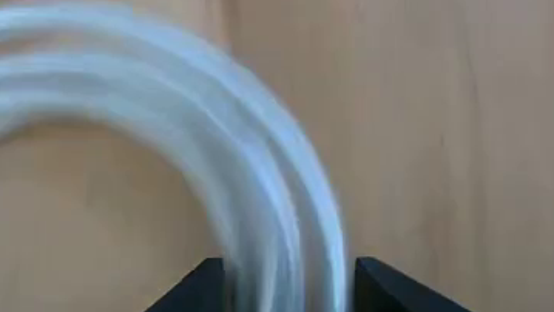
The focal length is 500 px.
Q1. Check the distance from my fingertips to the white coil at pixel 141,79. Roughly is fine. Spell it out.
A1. three inches

